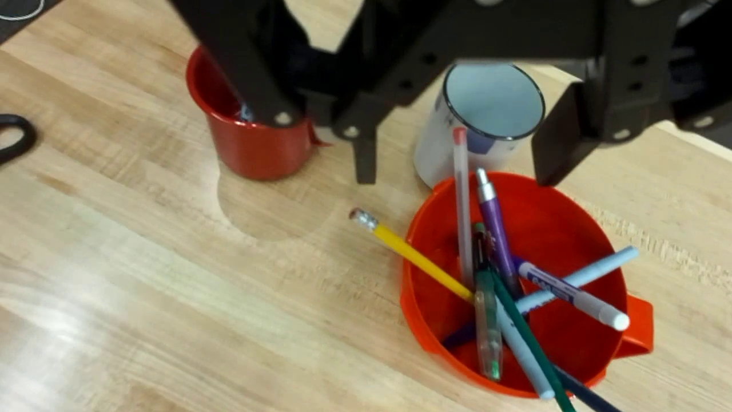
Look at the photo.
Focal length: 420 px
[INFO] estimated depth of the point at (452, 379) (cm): 21.5
